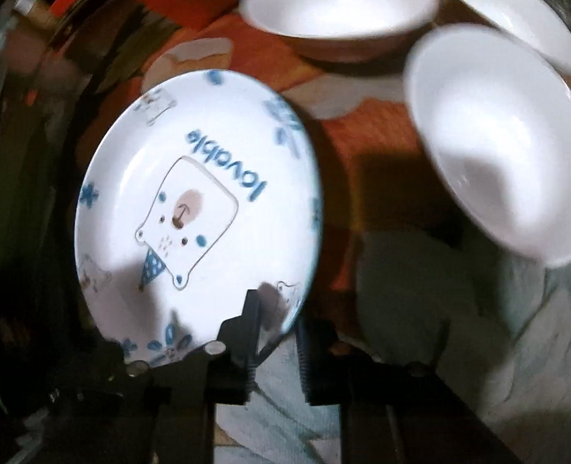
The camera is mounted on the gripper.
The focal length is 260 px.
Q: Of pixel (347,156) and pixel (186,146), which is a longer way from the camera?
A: pixel (186,146)
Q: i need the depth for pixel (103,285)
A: approximately 159 millimetres
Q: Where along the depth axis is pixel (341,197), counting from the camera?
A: approximately 133 millimetres
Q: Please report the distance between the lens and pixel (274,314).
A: approximately 120 millimetres
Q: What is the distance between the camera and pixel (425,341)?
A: approximately 112 millimetres
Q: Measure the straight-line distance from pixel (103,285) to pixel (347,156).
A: approximately 195 millimetres
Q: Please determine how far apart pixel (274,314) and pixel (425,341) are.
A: approximately 83 millimetres
